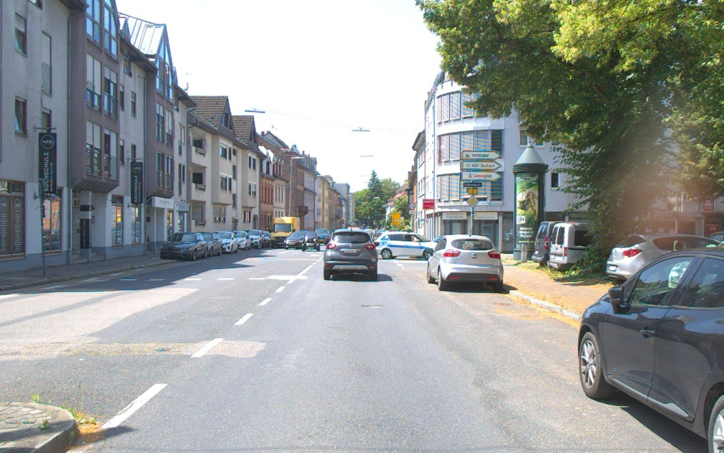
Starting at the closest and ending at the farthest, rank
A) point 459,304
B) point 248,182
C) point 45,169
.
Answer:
point 459,304 < point 45,169 < point 248,182

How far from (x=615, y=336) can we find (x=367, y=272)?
52.7ft

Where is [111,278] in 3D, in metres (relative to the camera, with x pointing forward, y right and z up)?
(23.92, -8.65, -1.70)

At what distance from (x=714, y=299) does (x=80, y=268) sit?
2676cm

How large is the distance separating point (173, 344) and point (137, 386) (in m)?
2.53

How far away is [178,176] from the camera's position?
50324mm

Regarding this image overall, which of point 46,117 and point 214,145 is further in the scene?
point 214,145

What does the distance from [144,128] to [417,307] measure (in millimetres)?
31367

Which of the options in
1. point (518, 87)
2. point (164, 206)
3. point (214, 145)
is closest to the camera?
point (518, 87)

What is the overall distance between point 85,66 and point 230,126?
1397 inches

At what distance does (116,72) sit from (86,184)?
21.6 ft

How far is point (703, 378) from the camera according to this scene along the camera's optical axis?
4379 mm

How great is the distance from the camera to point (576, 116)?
22.8 meters

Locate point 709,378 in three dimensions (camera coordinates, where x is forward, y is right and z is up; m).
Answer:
(4.39, 2.25, -0.94)

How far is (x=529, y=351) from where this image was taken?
906 centimetres

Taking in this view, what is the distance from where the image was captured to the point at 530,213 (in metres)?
32.0

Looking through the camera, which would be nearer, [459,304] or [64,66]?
[459,304]

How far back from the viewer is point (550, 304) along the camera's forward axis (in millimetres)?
14440

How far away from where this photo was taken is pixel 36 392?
655 centimetres

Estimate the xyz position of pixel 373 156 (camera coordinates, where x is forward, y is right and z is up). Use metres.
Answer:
(68.22, 1.10, 6.67)

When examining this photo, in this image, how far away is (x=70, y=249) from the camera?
2926cm

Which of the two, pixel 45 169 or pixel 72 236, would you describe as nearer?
pixel 45 169

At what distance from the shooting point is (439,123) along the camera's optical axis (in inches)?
2002
